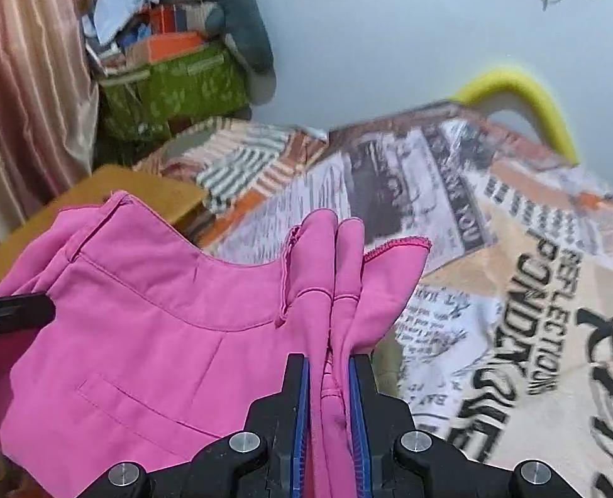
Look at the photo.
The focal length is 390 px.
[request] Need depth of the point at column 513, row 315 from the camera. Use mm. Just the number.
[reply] 316
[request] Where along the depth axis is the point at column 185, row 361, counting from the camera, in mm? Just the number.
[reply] 165
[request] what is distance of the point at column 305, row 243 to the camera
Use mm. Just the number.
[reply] 155
